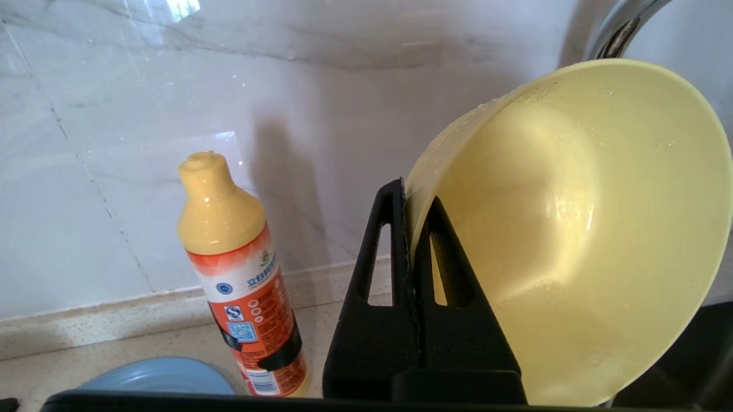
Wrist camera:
### In this picture, how far from the camera is pixel 156,141?
Roughly 344 millimetres from the viewpoint.

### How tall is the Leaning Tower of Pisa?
The Leaning Tower of Pisa is about 56 metres tall.

### Give me the depth of the detergent bottle seen at 245,286.
257 millimetres from the camera.

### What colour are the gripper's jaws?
Black

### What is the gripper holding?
A pale yellow bowl

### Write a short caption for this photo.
A robot gripper holds up a bowl beside a bottle on a kitchen counter.

### Estimate how far from the lens pixel 71,308 is.
The camera is 419 millimetres from pixel 71,308.

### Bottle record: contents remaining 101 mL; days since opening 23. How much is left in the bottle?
101 mL

